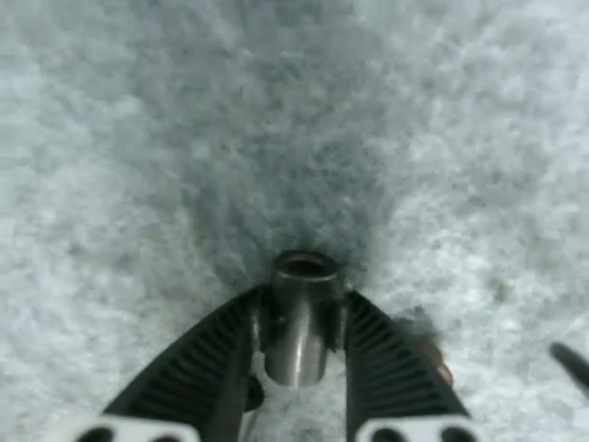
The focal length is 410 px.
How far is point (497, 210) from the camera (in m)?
0.109
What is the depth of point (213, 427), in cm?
8.1
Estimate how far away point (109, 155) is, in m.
0.104
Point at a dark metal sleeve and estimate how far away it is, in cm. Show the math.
Pixel: (296, 336)
Edge pixels: (292, 385), (310, 252)
Span in pixels = sqrt((310 - 292)^2 + (385 - 252)^2) = 134 px
Real span: about 3.6 cm
Distance = focal length * real span / span in pixels = 410 * 3.6 / 134 = 11.0 cm
